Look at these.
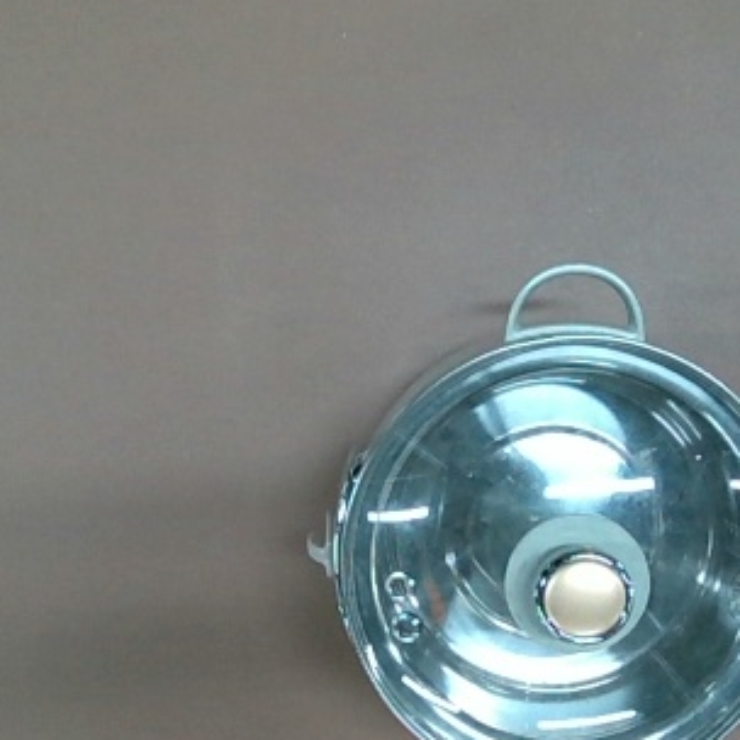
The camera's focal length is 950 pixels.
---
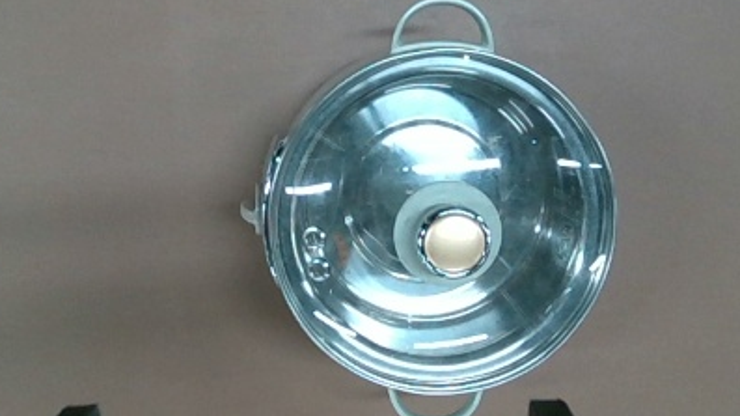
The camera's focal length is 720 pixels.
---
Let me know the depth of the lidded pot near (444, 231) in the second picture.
Around 44.8 centimetres.

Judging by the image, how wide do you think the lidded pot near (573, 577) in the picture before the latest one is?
Around 24.3 centimetres.

